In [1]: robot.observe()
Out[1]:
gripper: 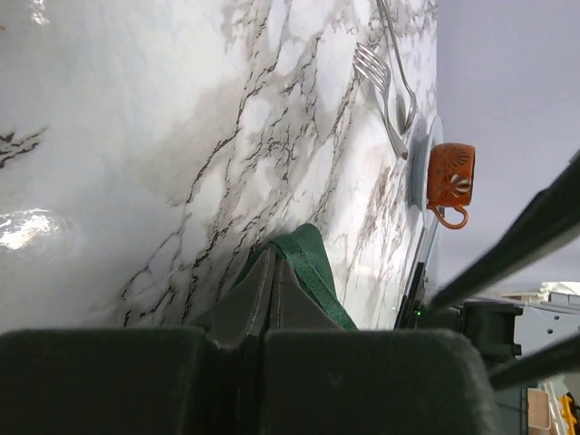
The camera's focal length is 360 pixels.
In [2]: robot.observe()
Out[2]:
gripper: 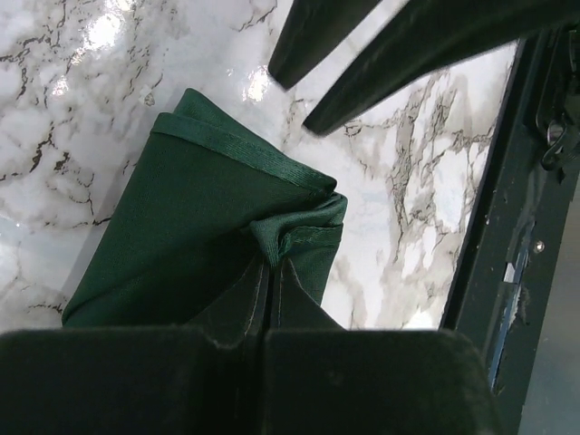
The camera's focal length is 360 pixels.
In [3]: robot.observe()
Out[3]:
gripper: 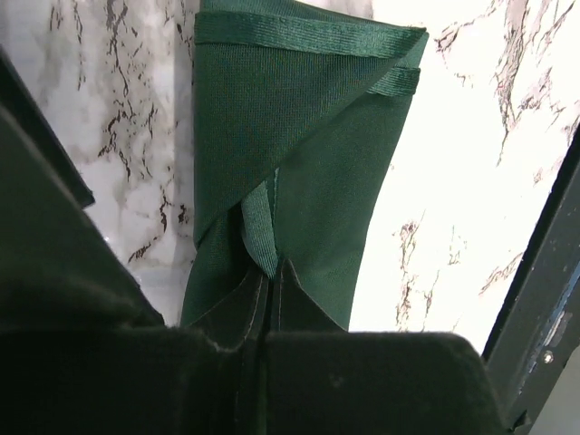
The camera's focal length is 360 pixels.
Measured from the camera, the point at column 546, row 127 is 20.1 centimeters away.
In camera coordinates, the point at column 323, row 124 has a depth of 10.8 centimeters.
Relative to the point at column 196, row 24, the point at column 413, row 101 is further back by 5.0 centimeters.
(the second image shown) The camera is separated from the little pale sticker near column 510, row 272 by 28.5 centimeters.
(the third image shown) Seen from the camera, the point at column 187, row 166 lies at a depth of 12.6 centimeters.
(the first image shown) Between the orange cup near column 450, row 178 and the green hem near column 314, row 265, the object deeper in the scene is the orange cup.
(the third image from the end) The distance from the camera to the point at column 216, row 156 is 12.3 centimeters.
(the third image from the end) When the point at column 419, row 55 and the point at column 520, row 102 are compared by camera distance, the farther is the point at column 520, row 102.
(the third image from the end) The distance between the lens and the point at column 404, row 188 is 40.8 centimeters.
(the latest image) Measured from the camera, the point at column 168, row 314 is 14.5 centimeters away.
